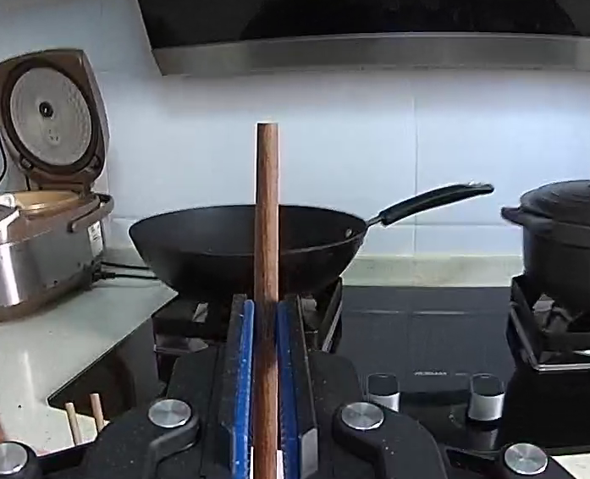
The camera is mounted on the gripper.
### Depth of the point at (432, 84) from the viewer?
Maybe 86 cm.

### I want the one farther from the camera, the point at (424, 410) or the point at (495, 205).
That's the point at (495, 205).

### I want to know how far the point at (65, 140) is from the camera.
Close to 92 cm.

### What's the depth of the point at (107, 258) in this frame?
Approximately 102 cm.

### What distance is the point at (141, 63) from the camera at?
Depth: 96 cm.

### What's the depth of the point at (304, 149) in this frame?
The point at (304, 149) sits about 94 cm away.

